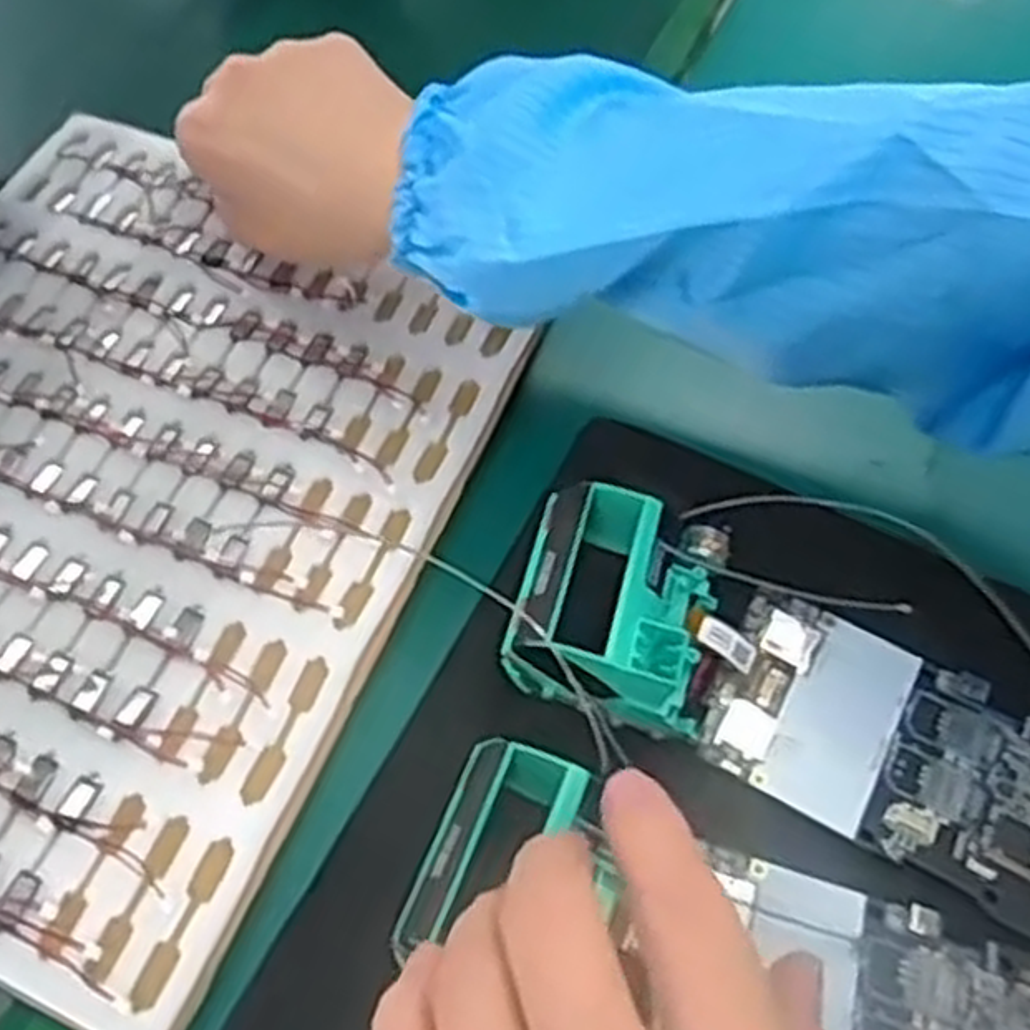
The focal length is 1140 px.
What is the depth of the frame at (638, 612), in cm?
36.6
